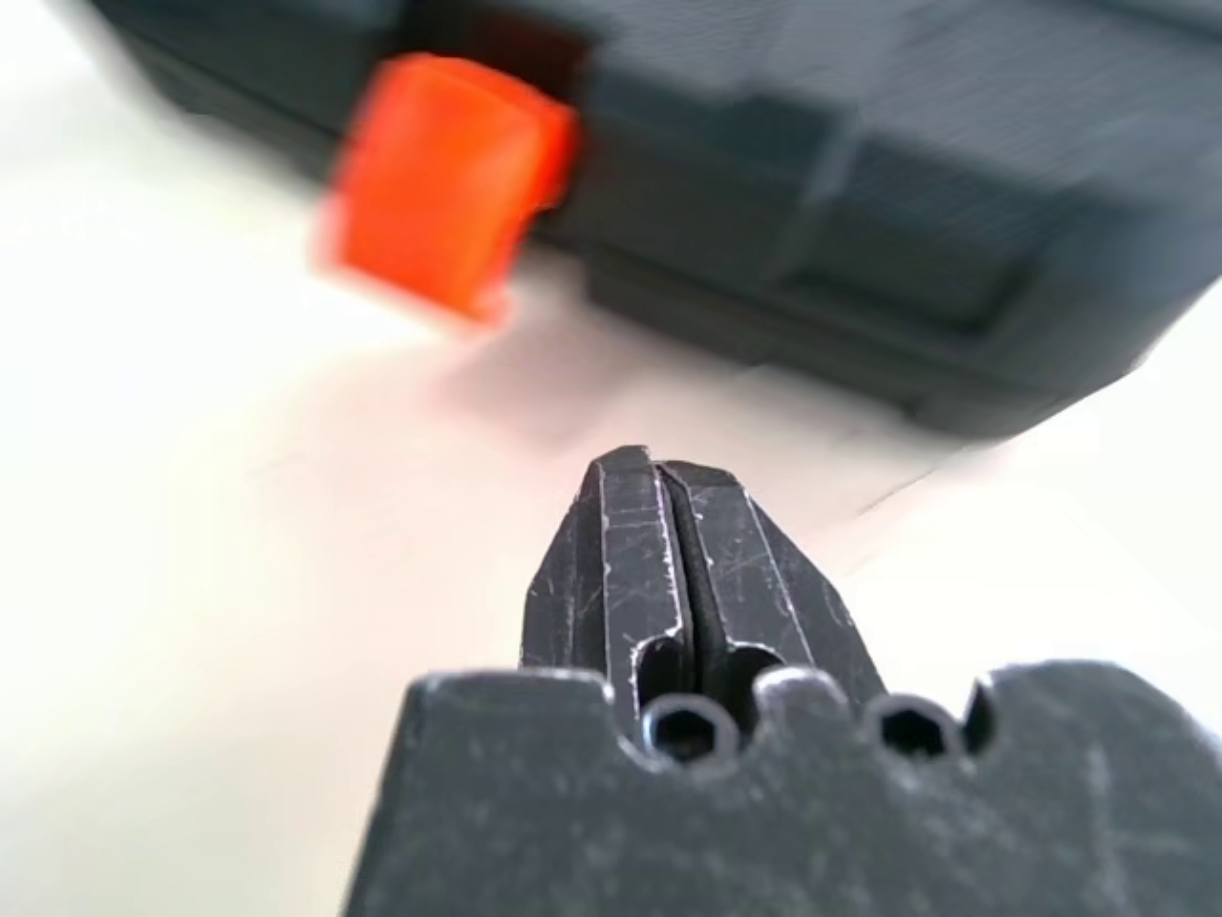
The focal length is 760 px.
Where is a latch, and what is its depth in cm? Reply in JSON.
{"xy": [447, 176], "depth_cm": 11.3}
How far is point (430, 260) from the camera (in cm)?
11.7
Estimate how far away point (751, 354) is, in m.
0.154
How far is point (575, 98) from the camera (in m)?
0.123
